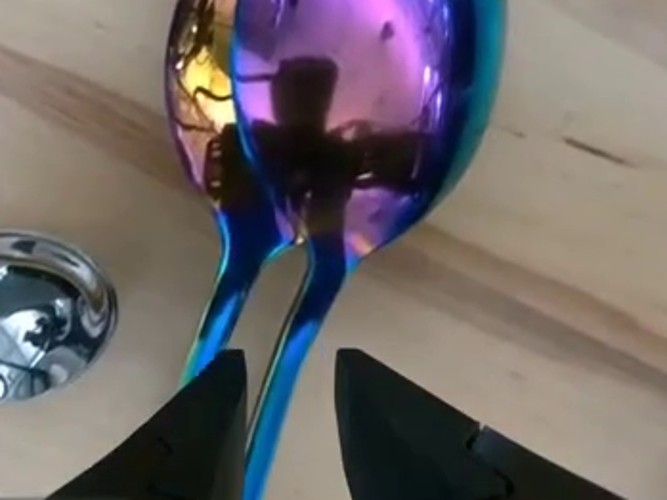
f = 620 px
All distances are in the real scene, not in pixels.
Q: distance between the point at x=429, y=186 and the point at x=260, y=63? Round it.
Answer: Approximately 3cm.
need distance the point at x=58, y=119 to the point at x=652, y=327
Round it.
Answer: Approximately 12cm.
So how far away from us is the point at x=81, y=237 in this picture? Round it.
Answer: Approximately 11cm.
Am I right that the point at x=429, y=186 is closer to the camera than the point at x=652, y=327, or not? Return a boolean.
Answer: True
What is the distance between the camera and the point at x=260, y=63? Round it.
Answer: Approximately 9cm.
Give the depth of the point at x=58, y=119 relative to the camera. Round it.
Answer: Approximately 11cm.
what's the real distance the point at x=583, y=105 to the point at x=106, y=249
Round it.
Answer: Approximately 9cm.
